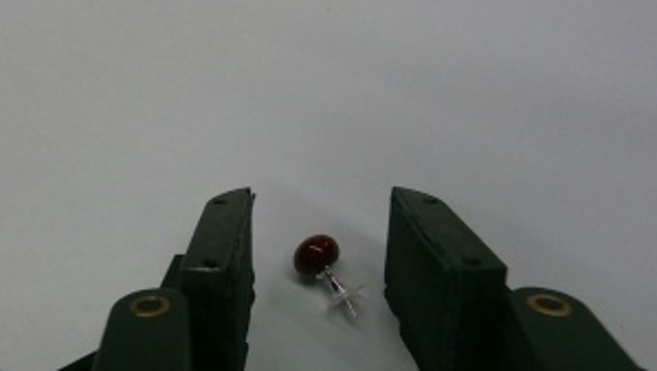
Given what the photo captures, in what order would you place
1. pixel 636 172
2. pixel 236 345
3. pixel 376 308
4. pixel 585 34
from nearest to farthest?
pixel 236 345 → pixel 376 308 → pixel 636 172 → pixel 585 34

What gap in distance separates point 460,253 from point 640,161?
92 mm

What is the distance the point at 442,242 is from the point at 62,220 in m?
0.100

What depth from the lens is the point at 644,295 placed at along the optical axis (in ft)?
0.389

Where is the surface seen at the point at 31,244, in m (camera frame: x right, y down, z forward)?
(-0.078, 0.016, 0.118)

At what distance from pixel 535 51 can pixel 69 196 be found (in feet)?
0.480

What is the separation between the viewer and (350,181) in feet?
0.430

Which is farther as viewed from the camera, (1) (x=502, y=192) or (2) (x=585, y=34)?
(2) (x=585, y=34)

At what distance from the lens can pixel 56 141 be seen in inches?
5.30

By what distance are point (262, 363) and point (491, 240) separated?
0.209ft

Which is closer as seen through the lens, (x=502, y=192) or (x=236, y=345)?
(x=236, y=345)

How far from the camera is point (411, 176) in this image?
13.2cm

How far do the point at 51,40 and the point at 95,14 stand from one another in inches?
0.70

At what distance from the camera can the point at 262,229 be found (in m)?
0.123

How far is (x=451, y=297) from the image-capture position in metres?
0.071

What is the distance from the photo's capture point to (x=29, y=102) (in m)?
0.141

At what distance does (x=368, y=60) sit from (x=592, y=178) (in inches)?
2.81

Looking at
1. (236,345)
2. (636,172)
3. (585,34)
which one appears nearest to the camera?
(236,345)

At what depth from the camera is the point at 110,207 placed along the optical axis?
12.4 cm

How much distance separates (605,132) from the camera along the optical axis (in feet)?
0.465

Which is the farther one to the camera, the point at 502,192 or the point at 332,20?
the point at 332,20

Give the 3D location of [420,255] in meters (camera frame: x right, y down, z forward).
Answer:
(0.015, 0.012, 0.081)

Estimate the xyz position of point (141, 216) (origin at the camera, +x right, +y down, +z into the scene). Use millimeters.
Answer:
(-50, 8, 124)
